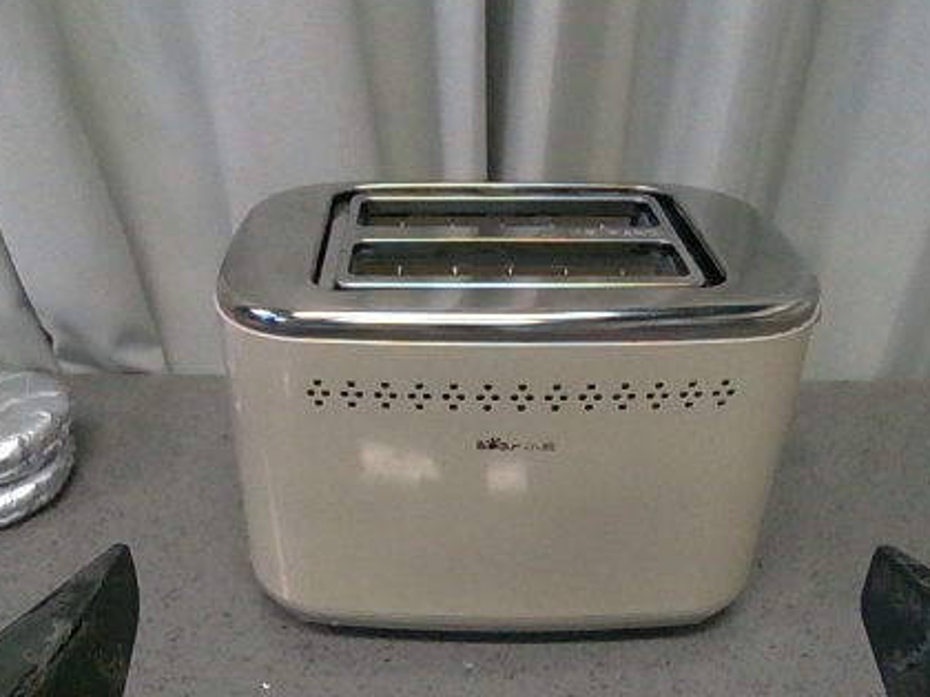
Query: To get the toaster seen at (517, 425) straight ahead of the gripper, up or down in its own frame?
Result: Down.
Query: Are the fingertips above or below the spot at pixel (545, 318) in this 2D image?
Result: Below.
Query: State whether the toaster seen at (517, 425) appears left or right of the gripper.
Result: Right.
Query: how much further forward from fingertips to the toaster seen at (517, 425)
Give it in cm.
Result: Around 22.2 cm.
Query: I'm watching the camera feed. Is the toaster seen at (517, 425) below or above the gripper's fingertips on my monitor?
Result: Above.
